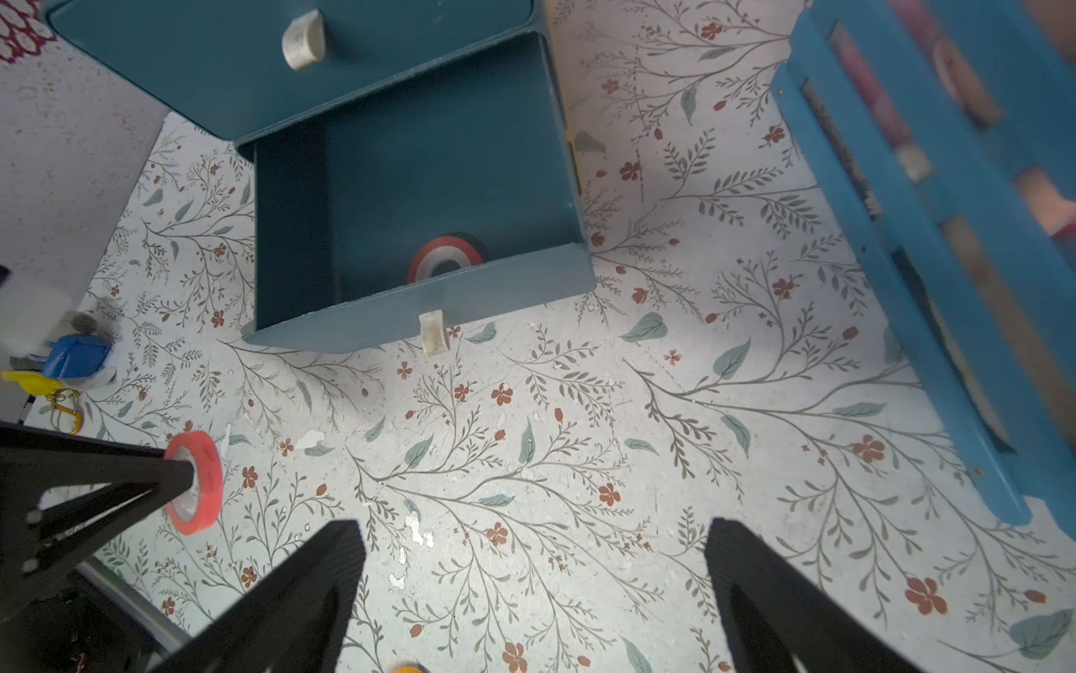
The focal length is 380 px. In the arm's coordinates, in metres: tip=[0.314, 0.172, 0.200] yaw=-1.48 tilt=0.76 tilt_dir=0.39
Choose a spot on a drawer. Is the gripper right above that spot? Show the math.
Drawer: at (199, 52)
Spot straight below the gripper: (604, 474)
Error right in the image: about -0.155 m
Error up in the image: about 0.178 m
Image right, in the arm's axes = (cos(yaw), sin(yaw)) = (cos(-1.48), sin(-1.48)) = (0.091, -0.996)
Image up, in the arm's axes = (-sin(yaw), cos(yaw)) = (0.996, 0.091)
Move = error right * image right + error up * image up = -0.155 * (0.091, -0.996) + 0.178 * (0.996, 0.091) = (0.163, 0.171) m
Goal = tip + move = (0.314, 0.172) + (0.163, 0.171) = (0.477, 0.343) m
Distance to move = sqrt(0.163^2 + 0.171^2) = 0.236 m
Lined up (within 0.02 m)? 0.236 >= 0.02, so no
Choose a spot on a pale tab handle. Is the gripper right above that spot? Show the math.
Pale tab handle: at (304, 36)
Spot straight below the gripper: (604, 474)
Error right in the image: about -0.096 m
Error up in the image: about 0.170 m
Image right, in the arm's axes = (cos(yaw), sin(yaw)) = (cos(-1.48), sin(-1.48)) = (0.091, -0.996)
Image up, in the arm's axes = (-sin(yaw), cos(yaw)) = (0.996, 0.091)
Move = error right * image right + error up * image up = -0.096 * (0.091, -0.996) + 0.170 * (0.996, 0.091) = (0.161, 0.111) m
Goal = tip + move = (0.314, 0.172) + (0.161, 0.111) = (0.475, 0.283) m
Distance to move = sqrt(0.161^2 + 0.111^2) = 0.196 m
Lined up (within 0.02 m)? 0.196 >= 0.02, so no
